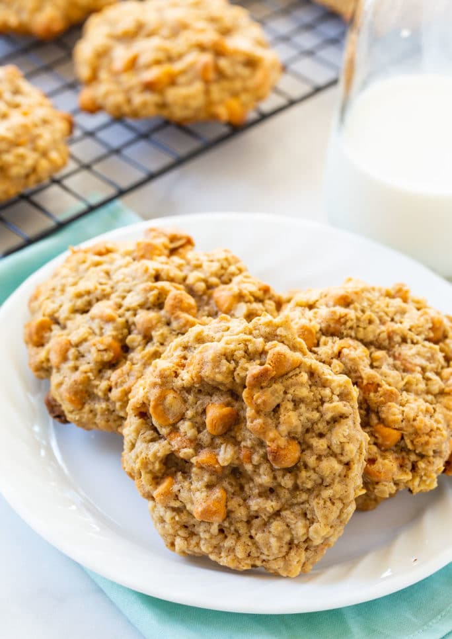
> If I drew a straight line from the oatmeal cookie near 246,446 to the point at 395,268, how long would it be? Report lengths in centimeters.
12.7
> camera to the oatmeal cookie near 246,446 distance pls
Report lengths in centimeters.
33.3
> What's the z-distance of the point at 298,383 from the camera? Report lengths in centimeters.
32.9
